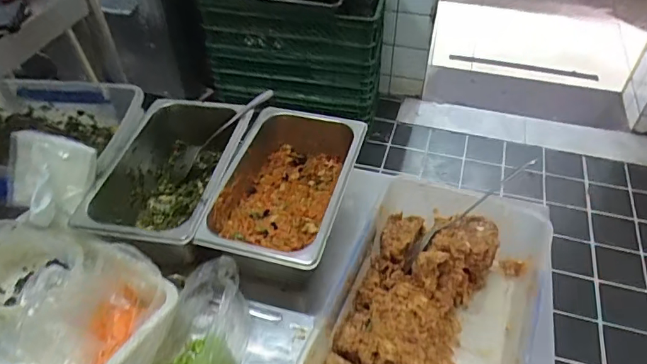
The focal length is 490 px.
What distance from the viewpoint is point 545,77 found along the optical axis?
2089mm

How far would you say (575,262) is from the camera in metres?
1.497

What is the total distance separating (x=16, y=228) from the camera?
578 millimetres

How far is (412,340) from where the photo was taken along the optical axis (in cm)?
51.7

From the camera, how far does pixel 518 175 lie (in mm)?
1738

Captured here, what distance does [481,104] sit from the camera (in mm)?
1976

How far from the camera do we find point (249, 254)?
1.800 ft

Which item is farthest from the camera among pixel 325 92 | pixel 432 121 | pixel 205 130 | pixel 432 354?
pixel 432 121

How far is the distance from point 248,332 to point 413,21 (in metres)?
1.494

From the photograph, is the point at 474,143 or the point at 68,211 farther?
the point at 474,143

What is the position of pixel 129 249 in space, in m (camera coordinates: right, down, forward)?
(-0.218, 0.076, 0.552)

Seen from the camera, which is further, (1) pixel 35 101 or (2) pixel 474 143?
(2) pixel 474 143

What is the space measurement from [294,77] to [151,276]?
1284 mm

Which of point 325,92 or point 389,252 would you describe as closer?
point 389,252

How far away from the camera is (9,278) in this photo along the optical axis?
0.585m

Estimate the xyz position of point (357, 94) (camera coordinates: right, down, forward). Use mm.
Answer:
(119, -307, 1727)

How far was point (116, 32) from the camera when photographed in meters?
1.590

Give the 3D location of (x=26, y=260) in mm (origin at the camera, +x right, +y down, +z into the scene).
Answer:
(-365, 96, 601)

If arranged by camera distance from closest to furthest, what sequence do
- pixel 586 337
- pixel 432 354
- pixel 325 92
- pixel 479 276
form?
pixel 432 354 < pixel 479 276 < pixel 586 337 < pixel 325 92

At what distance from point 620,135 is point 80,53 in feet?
5.981

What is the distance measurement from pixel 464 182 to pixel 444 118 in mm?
329

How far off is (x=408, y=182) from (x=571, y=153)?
55.63 inches

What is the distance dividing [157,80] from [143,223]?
1173 mm
